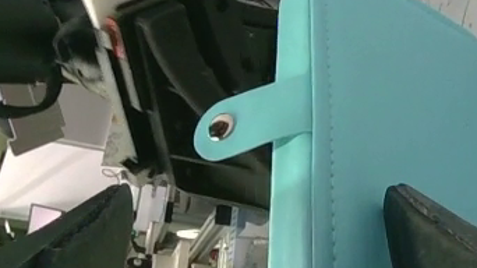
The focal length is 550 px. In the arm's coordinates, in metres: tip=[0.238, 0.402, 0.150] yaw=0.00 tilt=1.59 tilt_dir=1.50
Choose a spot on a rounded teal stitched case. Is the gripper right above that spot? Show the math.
Rounded teal stitched case: at (388, 97)
Spot straight below the gripper: (306, 202)
Offset right in the picture ≈ 0.006 m
Offset up in the picture ≈ 0.048 m
Picture right, in the arm's axes = (cos(yaw), sin(yaw)) = (cos(0.00), sin(0.00)) = (1.000, 0.000)
Picture up, in the arm's axes = (-sin(yaw), cos(yaw)) = (0.000, 1.000)
Move = offset right × picture right + offset up × picture up = 0.006 × (1.000, 0.000) + 0.048 × (0.000, 1.000) = (0.006, 0.048) m
New position = tip + move = (0.238, 0.402) + (0.006, 0.048) = (0.244, 0.450) m
Length of the move = √(0.006² + 0.048²) = 0.048 m
Lined up (within 0.02 m)? 0.048 ≥ 0.02, so no
